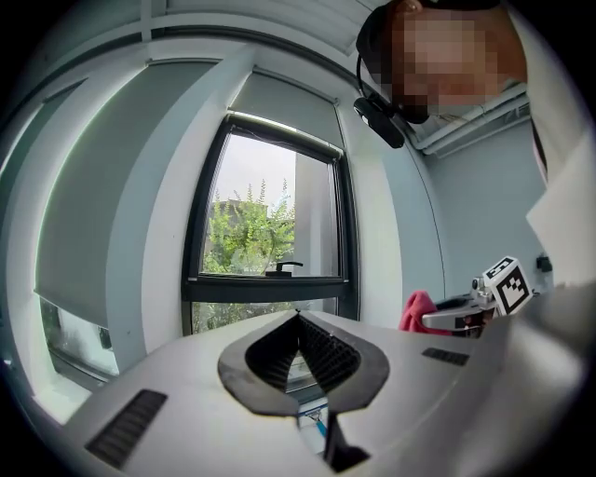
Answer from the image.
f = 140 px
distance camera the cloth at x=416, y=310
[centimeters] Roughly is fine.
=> 19
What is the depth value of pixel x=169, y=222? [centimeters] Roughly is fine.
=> 27
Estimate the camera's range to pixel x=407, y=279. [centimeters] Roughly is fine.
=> 49
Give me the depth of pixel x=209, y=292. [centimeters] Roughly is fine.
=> 44
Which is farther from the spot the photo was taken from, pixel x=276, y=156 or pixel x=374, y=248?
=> pixel x=276, y=156
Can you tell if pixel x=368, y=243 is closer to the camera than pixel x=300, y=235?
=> Yep
